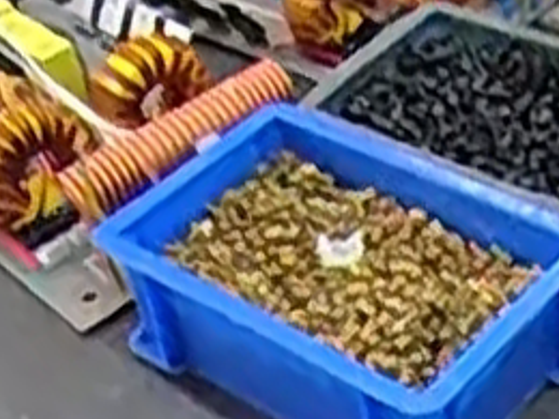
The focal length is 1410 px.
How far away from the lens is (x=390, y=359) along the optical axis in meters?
0.444

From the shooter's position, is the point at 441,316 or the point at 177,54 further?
the point at 177,54

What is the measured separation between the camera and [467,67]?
0.562 m

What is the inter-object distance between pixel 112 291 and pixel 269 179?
0.237 feet

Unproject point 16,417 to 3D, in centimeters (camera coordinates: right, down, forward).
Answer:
(-9.0, 7.2, 49.2)

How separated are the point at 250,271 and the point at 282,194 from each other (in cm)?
3.9

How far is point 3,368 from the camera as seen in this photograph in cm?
51.2

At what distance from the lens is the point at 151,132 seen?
536 mm

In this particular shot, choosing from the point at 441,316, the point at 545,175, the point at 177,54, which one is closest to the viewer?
the point at 441,316

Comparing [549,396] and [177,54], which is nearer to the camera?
[549,396]

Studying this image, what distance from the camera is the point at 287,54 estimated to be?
67.1 cm

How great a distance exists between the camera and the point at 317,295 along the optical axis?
0.485 meters

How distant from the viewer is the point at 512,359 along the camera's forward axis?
1.476 ft

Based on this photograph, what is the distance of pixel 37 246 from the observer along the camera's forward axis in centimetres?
55.7

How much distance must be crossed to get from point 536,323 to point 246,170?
130mm

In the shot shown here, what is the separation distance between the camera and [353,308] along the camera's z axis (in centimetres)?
47.8

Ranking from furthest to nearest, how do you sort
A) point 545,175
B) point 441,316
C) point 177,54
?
point 177,54
point 545,175
point 441,316

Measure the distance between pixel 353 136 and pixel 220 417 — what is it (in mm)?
116

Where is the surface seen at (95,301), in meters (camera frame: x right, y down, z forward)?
(-0.068, 0.034, 0.533)

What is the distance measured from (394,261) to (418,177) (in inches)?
1.35

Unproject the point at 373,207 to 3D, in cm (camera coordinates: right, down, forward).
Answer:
(3.3, -0.1, 50.5)

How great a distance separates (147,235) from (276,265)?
0.046 metres

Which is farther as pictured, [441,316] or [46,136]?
[46,136]
